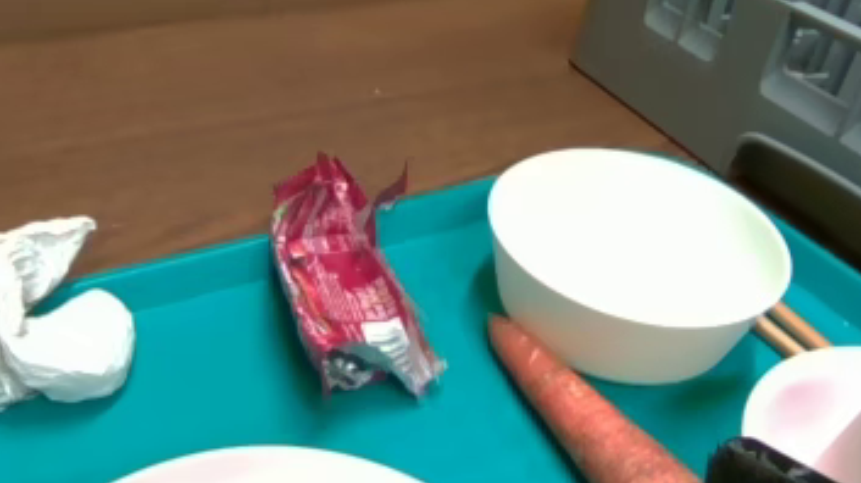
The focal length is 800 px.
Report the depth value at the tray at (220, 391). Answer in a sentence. The camera is 12.3 in from the tray at (220, 391).
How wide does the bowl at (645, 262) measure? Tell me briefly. About 4.5 in.
